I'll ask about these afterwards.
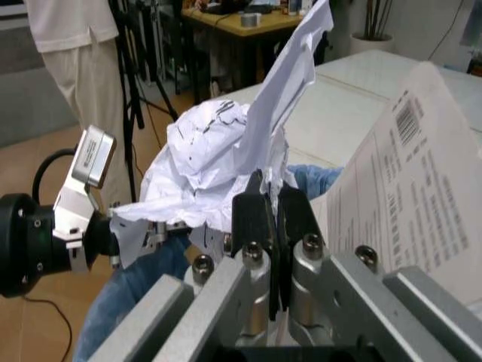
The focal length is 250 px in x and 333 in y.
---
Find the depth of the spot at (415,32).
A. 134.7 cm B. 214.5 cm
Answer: B. 214.5 cm
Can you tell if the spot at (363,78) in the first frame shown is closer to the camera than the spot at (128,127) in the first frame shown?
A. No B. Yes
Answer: B. Yes
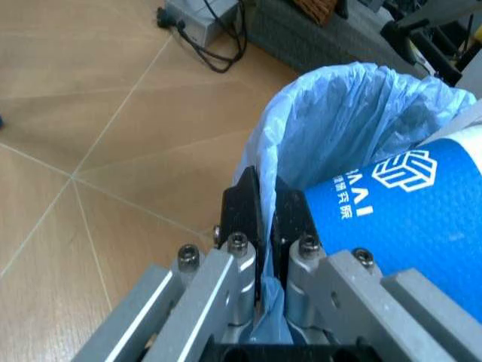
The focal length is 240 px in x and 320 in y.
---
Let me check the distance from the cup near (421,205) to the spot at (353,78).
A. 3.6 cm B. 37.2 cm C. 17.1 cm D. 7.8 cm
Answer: D. 7.8 cm
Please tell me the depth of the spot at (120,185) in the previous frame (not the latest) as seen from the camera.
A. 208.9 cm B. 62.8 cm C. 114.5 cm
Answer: C. 114.5 cm
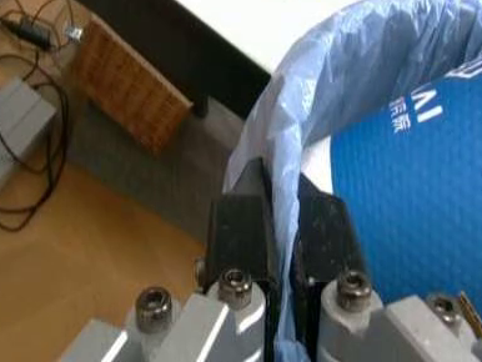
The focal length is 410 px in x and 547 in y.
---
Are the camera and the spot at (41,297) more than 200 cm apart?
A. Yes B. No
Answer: B. No
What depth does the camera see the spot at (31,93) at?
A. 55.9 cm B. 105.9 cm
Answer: B. 105.9 cm
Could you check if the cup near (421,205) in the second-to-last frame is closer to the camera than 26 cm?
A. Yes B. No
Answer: A. Yes
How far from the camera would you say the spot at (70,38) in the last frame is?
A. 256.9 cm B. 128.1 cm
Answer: B. 128.1 cm
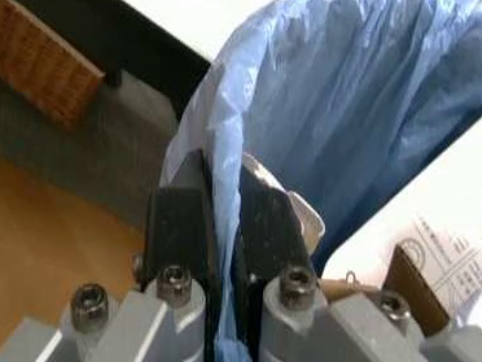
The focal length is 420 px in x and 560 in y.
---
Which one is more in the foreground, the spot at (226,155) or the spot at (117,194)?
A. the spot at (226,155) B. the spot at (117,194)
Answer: A. the spot at (226,155)
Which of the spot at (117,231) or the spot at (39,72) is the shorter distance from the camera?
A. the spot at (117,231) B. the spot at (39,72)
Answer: B. the spot at (39,72)
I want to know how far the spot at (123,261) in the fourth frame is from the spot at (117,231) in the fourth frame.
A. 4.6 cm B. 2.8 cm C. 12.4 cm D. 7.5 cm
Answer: D. 7.5 cm
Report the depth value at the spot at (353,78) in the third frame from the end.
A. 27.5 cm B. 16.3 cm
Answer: B. 16.3 cm
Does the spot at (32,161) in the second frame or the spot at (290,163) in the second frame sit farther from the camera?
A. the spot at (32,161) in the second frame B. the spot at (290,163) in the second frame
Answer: A. the spot at (32,161) in the second frame
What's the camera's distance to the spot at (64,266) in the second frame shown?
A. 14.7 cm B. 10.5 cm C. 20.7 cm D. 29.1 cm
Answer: D. 29.1 cm
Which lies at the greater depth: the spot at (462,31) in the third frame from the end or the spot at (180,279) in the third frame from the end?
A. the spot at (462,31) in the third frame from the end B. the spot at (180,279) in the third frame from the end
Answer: A. the spot at (462,31) in the third frame from the end
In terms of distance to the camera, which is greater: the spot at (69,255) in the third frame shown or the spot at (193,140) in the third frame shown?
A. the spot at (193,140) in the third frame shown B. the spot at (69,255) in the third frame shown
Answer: A. the spot at (193,140) in the third frame shown
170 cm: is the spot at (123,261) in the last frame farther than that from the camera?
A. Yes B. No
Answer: B. No
